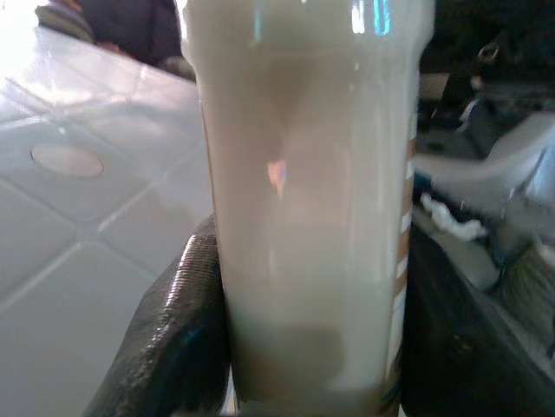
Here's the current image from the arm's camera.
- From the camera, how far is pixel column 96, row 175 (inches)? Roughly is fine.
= 9
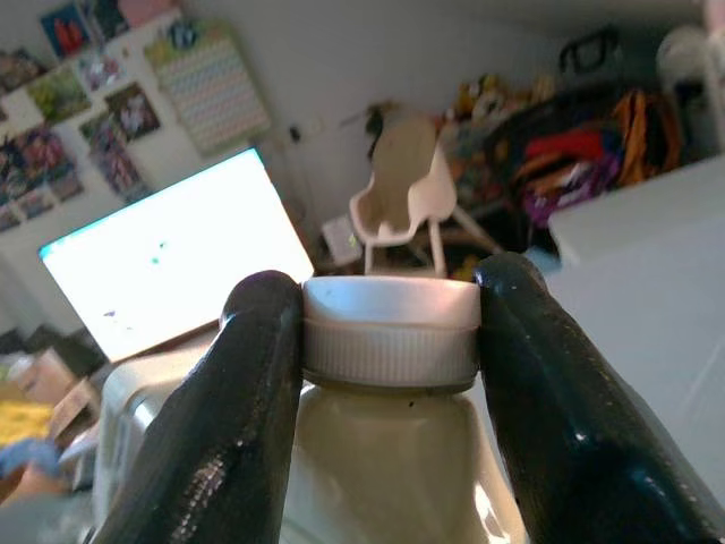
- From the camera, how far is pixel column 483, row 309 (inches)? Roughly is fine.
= 4
